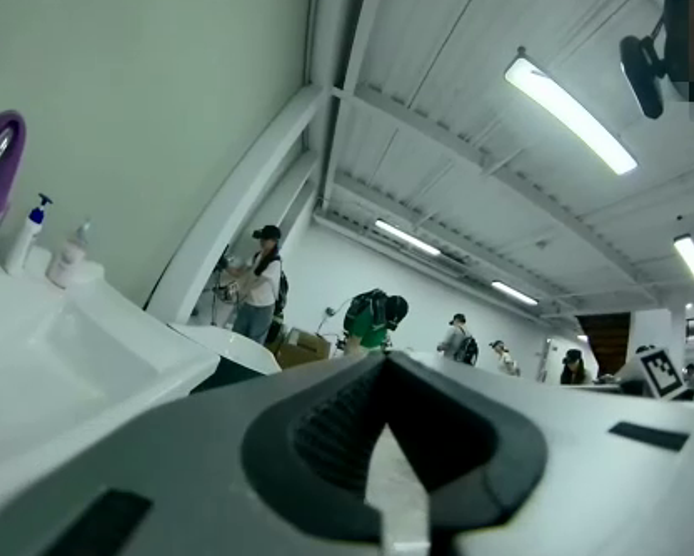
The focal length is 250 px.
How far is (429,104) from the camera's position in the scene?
172.3 centimetres

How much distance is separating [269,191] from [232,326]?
135.1 centimetres

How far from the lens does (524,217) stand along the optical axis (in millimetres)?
2522

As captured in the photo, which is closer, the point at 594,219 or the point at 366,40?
the point at 366,40

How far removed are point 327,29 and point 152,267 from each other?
1784 mm

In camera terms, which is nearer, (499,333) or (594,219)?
(594,219)

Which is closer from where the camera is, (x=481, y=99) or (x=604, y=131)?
(x=604, y=131)

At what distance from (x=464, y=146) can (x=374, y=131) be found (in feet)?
3.121

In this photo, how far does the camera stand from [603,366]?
4035 millimetres

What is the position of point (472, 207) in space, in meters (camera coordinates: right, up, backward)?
(1.572, 0.848, -2.818)

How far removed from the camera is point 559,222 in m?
2.009

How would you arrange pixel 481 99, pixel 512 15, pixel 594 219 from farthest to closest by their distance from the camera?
1. pixel 594 219
2. pixel 481 99
3. pixel 512 15

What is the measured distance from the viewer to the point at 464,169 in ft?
7.370

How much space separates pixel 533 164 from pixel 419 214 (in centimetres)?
185.5

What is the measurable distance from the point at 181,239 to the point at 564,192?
10.576 ft

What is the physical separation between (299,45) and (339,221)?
3.003m

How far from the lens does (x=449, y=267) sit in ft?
13.752

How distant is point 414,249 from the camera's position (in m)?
4.153

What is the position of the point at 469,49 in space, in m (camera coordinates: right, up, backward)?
(0.783, 1.504, -1.121)

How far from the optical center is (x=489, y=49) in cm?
105.1

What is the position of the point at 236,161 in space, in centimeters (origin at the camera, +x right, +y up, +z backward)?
(-75.6, 74.1, -151.4)

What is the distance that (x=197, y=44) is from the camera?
0.648m

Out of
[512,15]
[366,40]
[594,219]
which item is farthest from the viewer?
[594,219]
